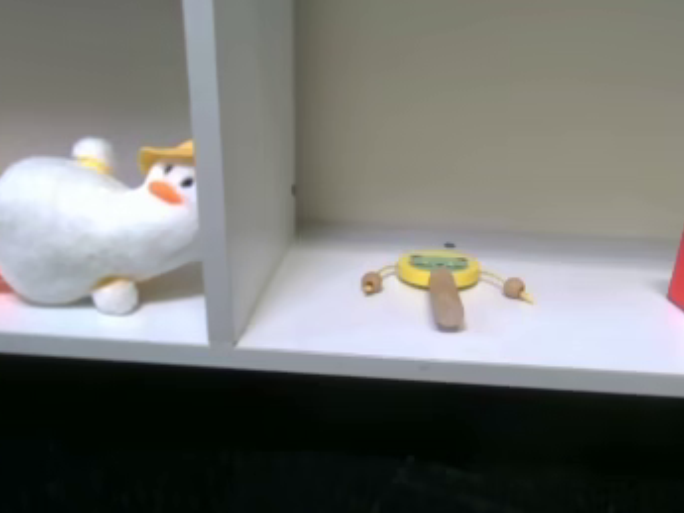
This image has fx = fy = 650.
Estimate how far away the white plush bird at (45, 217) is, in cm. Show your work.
Physical size ≈ 7.3 cm
Edge pixels: (42, 302), (48, 158)
Size in pixels = √((48 − 42)² + (302 − 158)²) = 144 px
Distance = focal length × physical size ÷ size in pixels = 650 × 7.3 ÷ 144 = 33.0 cm
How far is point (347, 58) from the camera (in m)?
0.427
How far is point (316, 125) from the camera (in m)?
0.447
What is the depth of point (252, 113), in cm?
32.5
